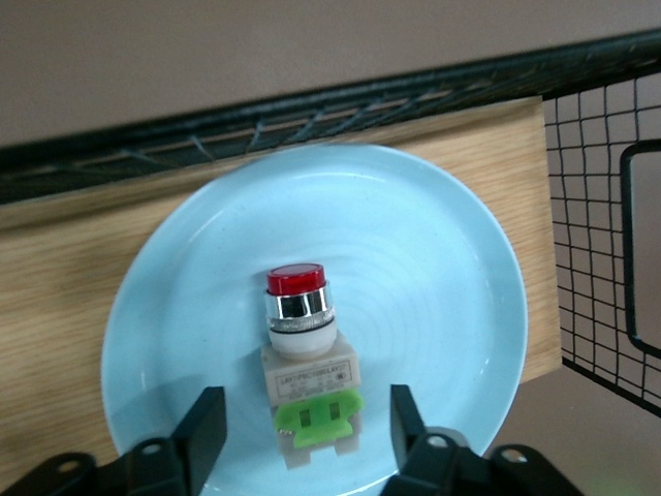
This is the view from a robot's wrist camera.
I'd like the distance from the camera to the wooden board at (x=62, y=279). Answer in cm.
About 19.0 centimeters from the camera.

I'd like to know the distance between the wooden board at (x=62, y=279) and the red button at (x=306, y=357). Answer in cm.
I'd say 12.3 centimeters.

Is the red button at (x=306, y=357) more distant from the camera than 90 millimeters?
Yes.

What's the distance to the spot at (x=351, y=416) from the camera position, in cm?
Roughly 18.0 centimeters.

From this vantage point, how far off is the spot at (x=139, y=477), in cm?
Its depth is about 9.7 centimeters.

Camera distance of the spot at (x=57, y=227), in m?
0.185 meters, roughly.

